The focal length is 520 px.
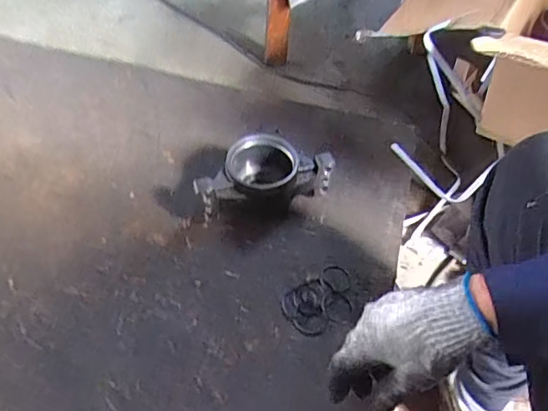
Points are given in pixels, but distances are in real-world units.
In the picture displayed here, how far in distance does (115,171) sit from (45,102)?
24.5cm

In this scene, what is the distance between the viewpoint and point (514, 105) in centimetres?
78.3

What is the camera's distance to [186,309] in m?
0.783

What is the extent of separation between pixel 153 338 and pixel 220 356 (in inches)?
3.93

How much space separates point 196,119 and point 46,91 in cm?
31.0

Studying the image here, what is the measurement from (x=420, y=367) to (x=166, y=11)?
56.77 inches

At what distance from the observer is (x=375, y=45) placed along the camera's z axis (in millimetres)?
1304

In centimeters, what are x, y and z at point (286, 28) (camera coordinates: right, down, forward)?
(3.1, -44.7, 132.7)

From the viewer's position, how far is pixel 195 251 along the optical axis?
0.850 meters

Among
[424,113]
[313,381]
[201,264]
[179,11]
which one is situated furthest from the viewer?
[179,11]

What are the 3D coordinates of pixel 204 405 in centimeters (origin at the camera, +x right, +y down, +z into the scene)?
(-9.2, 26.3, 69.1)

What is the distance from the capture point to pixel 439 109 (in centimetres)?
128.9

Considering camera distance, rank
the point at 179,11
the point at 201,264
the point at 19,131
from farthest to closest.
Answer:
the point at 179,11 > the point at 19,131 > the point at 201,264

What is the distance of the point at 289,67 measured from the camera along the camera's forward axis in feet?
4.608

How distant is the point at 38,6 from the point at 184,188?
2.987 feet

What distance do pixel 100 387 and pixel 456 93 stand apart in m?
1.107

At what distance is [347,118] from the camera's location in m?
1.109

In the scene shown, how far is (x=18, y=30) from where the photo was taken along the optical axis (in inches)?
54.96

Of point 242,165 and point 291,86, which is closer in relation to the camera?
point 242,165

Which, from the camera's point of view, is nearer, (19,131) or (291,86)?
(19,131)

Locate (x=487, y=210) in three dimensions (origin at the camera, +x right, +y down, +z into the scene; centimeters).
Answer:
(21.9, 0.6, 53.8)

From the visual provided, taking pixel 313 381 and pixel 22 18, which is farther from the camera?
pixel 22 18

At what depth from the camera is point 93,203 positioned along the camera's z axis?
895mm
